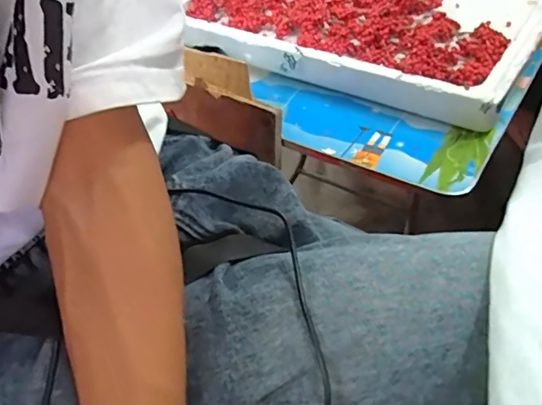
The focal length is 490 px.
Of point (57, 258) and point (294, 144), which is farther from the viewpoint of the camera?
point (294, 144)

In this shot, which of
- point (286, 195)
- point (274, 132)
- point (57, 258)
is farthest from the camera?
point (274, 132)

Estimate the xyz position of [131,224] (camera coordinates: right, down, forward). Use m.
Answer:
(-0.077, 0.012, 0.278)

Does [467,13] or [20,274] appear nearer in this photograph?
[20,274]

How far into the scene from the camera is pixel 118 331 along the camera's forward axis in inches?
10.91

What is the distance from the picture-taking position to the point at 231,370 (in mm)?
305

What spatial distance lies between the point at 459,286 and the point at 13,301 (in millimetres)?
285

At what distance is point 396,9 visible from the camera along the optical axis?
0.744m

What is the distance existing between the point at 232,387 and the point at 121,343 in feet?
0.241

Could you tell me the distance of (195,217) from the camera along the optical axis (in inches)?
14.65

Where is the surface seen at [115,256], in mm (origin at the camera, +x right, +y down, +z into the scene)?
(-86, 30, 279)

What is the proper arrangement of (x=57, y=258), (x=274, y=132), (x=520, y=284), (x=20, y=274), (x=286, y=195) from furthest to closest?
(x=274, y=132) → (x=286, y=195) → (x=20, y=274) → (x=57, y=258) → (x=520, y=284)

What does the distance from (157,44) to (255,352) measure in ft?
0.636

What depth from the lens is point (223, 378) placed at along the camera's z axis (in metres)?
0.306

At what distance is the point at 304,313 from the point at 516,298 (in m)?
0.120

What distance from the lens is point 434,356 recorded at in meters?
0.284

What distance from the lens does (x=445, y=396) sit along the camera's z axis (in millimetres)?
292

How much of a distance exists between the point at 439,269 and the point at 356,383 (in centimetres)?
8.6

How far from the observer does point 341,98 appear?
684 mm

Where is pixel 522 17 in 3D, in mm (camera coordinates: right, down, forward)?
(390, -287, 719)

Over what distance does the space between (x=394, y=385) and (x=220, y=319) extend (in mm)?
112

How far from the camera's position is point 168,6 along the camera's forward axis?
0.299m

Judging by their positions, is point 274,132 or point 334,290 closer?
point 334,290
